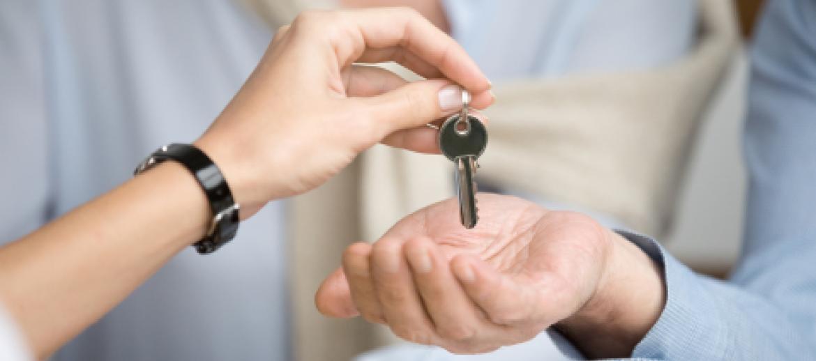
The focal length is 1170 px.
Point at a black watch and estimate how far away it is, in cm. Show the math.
Pixel: (210, 188)
Edges: (172, 143), (233, 237)
Size in the image = sqrt((233 - 172)**2 + (237 - 143)**2) = 112 px
Real size ~ 4.8 cm
Depth = focal length * real size / size in the image = 1170 * 4.8 / 112 = 50.1 cm
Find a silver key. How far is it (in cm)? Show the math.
Pixel: (464, 157)
Edges: (462, 91), (469, 228)
Size in the image = sqrt((469 - 462)**2 + (228 - 91)**2) = 137 px
Real size ~ 6.4 cm
Depth = focal length * real size / size in the image = 1170 * 6.4 / 137 = 54.7 cm
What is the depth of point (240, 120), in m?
0.511
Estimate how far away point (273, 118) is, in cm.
50.8
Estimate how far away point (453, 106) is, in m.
0.544
